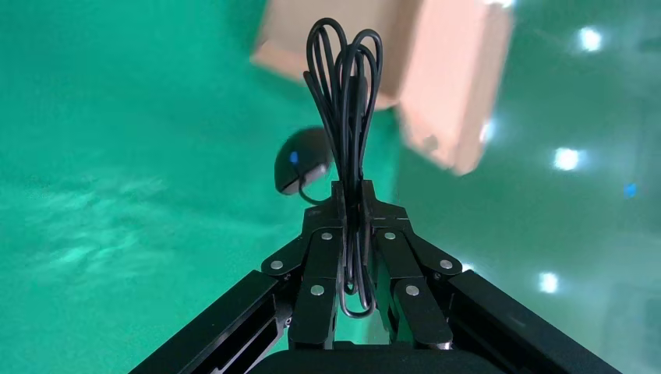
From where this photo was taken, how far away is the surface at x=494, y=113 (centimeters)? 57.8 cm
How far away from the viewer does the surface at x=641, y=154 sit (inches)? 32.0 in
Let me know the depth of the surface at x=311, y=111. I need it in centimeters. 43.1 cm
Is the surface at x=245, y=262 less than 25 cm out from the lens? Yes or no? no
